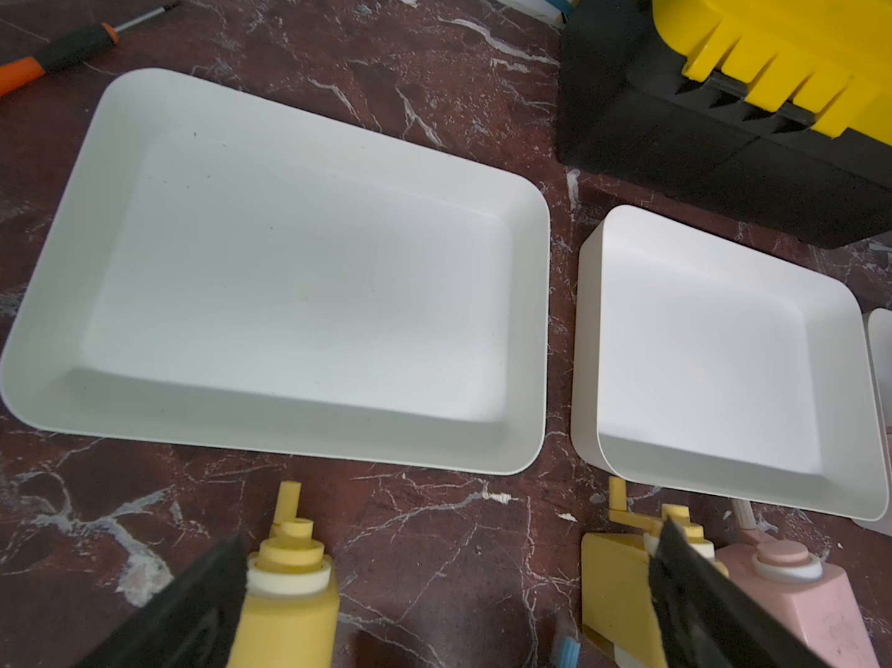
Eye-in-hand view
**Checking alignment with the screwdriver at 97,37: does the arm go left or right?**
Horizontally, the screwdriver at 97,37 is offset from the gripper to the left.

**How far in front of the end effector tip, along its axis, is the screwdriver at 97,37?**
Depth-wise, along the approach, the screwdriver at 97,37 lies in front of the fingers by 24.3 cm.

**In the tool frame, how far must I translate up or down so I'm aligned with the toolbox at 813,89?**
The up/down offset of the toolbox at 813,89 from the tool axis, in the gripper's frame, is 9.0 cm up.

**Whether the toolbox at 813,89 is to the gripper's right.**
Yes

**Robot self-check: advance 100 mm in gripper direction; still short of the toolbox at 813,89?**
Yes

